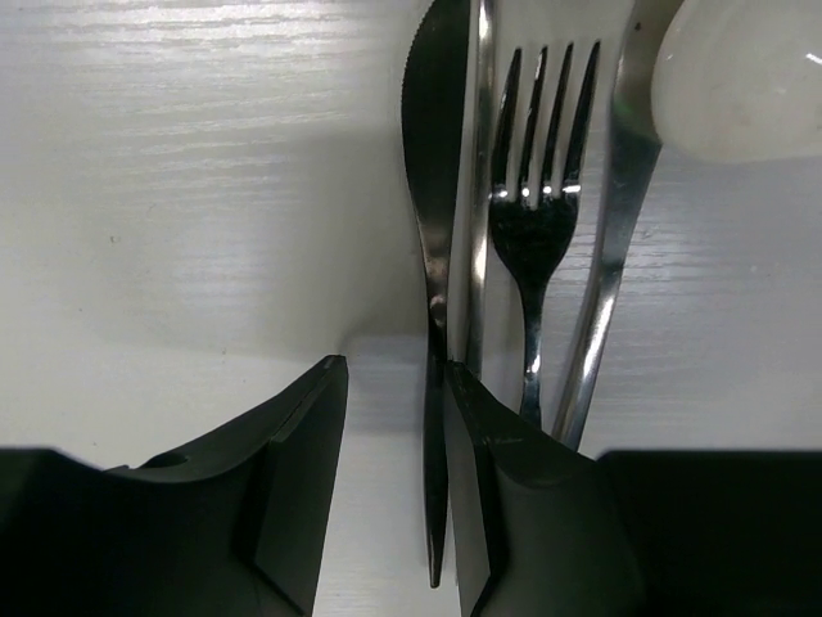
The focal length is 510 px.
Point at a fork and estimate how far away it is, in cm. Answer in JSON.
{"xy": [532, 237], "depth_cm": 13.0}
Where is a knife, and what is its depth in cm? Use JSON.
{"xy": [438, 57], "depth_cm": 10.9}
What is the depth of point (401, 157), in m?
0.12
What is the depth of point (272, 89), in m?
0.11
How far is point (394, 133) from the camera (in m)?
0.12
